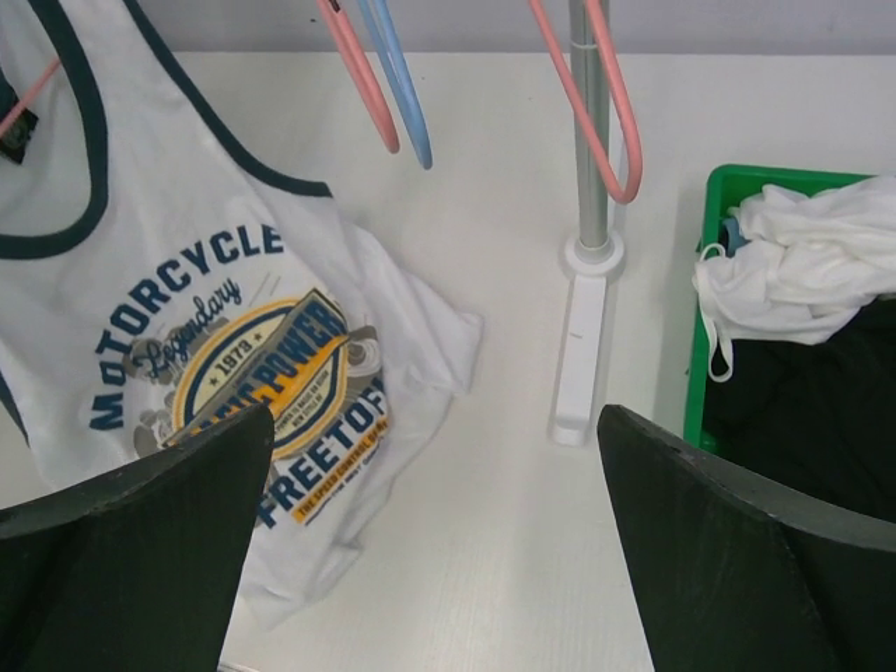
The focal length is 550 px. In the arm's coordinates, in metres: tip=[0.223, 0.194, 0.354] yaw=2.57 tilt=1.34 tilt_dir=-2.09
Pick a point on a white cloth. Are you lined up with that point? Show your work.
White cloth: at (816, 262)
Where the gripper would land if lowered straight down: (519, 546)
Error right in the picture: about 0.246 m
Error up in the picture: about 0.193 m
Picture right, in the arm's axes = (cos(yaw), sin(yaw)) = (cos(2.57), sin(2.57)) = (-0.841, 0.541)
Picture up, in the arm's axes = (-sin(yaw), cos(yaw)) = (-0.541, -0.841)
Move = error right * picture right + error up * picture up = 0.246 * (-0.841, 0.541) + 0.193 * (-0.541, -0.841) = (-0.311, -0.029) m
Target = tip + move = (0.223, 0.194) + (-0.311, -0.029) = (-0.088, 0.165) m
Distance to move = sqrt((-0.311)^2 + (-0.029)^2) = 0.312 m
Lined up (within 0.02 m)? 0.312 >= 0.02, so no
